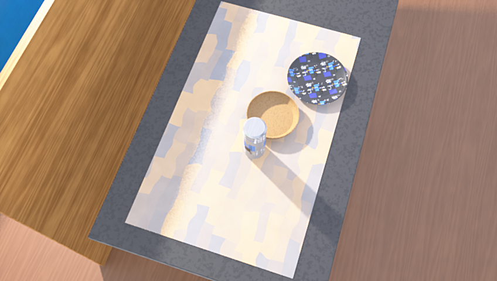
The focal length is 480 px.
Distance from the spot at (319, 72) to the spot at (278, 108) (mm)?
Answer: 153
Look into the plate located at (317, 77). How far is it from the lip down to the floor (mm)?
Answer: 11
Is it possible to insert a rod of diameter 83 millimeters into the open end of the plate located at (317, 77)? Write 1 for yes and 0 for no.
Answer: 1
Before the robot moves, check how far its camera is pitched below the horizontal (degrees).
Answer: 67
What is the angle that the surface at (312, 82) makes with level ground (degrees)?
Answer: 0
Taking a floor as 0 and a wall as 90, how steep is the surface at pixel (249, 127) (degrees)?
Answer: 0
